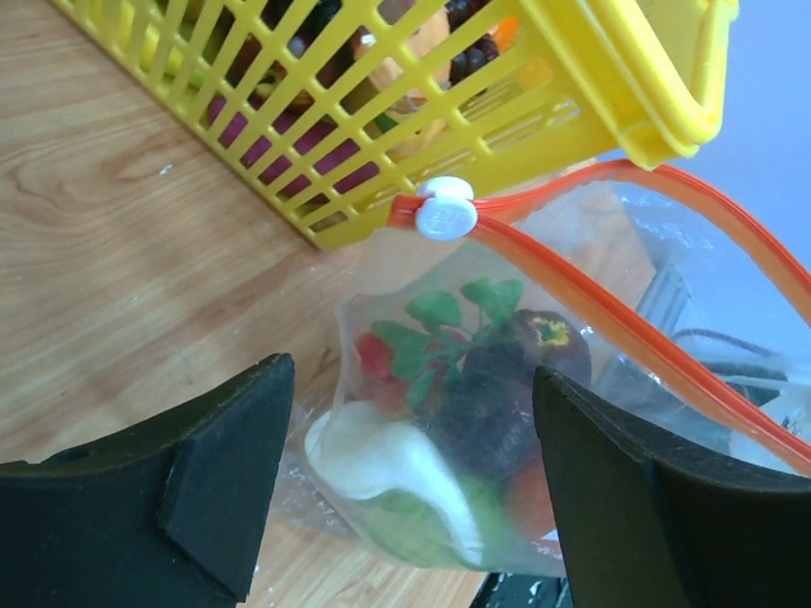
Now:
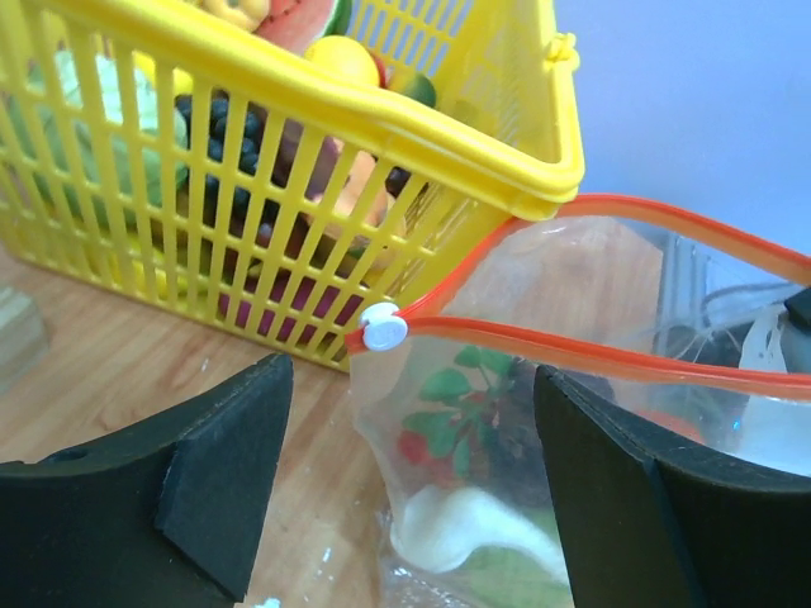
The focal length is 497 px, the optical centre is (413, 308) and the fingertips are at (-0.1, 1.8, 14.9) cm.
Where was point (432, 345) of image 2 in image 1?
[478, 258]
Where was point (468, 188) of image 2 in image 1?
[586, 84]
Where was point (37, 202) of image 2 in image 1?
out of view
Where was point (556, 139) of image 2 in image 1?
[700, 81]
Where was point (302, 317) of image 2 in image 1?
[300, 163]
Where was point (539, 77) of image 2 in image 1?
[688, 11]
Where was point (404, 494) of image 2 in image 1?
[343, 399]
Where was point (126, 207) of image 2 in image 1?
out of view
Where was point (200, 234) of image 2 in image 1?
[224, 1]
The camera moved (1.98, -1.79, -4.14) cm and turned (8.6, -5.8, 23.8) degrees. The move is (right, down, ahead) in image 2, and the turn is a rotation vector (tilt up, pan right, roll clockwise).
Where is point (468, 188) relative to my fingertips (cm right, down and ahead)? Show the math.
Match in image 1: (586, 84)
Lens distortion: small
Without the rotation = (586, 84) rotated by (-8.6, 5.8, -23.8) degrees = (542, 104)
Shift in y = 104 - 188 = -84 px
Pixels from centre = 104 - 308 = -204 px
Depth = (focal length * move down - pixels from centre * move ahead) / shift = (497 * (-1.79) - (-204) * (-4.14)) / (-84) = (-889.63 - 844.56) / (-84) = -1734.19 / (-84) = 20.6 cm
Right of the camera = (x - centre x) * depth / focal length = (468 - 413) * 20.6 / 497 = 2.3 cm
Down from the camera = (y - centre y) * depth / focal length = (188 - 308) * 20.6 / 497 = -5.0 cm
Offset = (right, down, depth) - fingertips = (2.3, -5.0, 20.6) - (-0.1, 1.8, 14.9) = (2.4, -6.8, 5.7) cm
Between the fingers? no
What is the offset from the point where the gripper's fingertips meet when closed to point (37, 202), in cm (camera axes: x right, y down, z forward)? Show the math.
Match in image 1: out of view, so can't triangulate
Depth by eye ≈ 27.3 cm
Right of the camera ≈ -21.0 cm
Down from the camera ≈ -5.9 cm
Offset = (right, down, depth) - fingertips = (-21.0, -5.9, 27.3) - (-0.1, 1.8, 14.9) = (-20.9, -7.7, 12.4) cm
Between the fingers? no
